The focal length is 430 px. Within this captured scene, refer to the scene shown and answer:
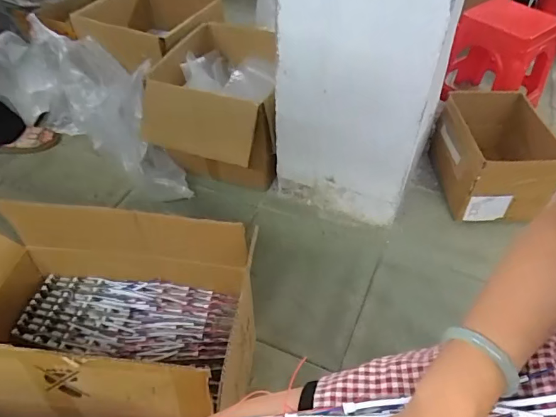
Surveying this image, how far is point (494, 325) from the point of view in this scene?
36.3cm

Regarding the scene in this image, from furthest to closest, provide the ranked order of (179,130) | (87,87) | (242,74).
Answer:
(87,87), (242,74), (179,130)

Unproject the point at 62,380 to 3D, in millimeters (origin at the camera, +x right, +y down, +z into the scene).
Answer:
(-306, 244, 626)

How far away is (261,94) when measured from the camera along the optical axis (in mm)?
1462

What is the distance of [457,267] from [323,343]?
455mm

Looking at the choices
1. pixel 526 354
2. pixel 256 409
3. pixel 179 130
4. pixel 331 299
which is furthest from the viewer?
pixel 331 299

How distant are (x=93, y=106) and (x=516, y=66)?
1382mm

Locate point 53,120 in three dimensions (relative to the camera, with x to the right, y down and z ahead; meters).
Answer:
(-0.824, -0.324, 1.616)

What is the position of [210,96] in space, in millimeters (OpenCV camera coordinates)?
(-164, -275, 1063)

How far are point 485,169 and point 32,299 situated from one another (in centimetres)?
111.5

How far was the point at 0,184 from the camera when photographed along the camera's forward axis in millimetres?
1460

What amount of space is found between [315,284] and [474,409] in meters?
0.92

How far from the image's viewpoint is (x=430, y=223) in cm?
131.4

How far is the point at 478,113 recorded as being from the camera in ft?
4.51

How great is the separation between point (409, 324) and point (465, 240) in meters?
0.34

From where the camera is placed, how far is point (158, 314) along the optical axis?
2.938 ft

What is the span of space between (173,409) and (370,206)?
798mm

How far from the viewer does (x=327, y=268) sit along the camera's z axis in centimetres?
126.2

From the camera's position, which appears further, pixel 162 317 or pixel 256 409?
pixel 162 317

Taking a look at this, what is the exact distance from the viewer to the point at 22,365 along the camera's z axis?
23.91 inches

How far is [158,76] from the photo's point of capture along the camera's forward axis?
1.24 m

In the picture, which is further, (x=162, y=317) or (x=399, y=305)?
(x=399, y=305)
